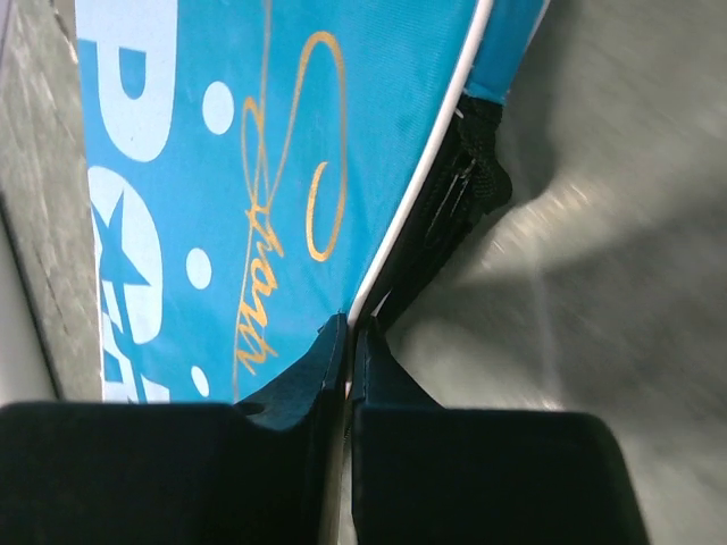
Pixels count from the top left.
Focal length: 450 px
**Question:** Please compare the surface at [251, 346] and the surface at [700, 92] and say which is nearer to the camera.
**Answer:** The surface at [700, 92]

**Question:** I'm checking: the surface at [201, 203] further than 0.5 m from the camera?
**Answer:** No

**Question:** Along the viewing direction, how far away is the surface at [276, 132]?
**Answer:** About 0.160 m

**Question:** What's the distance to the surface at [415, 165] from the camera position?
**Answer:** About 0.122 m

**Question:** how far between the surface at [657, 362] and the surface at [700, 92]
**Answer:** About 0.065 m

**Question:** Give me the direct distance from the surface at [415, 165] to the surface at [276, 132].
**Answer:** About 0.063 m

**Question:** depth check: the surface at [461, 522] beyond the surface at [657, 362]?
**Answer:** No

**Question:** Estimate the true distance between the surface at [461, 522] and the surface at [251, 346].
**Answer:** About 0.185 m

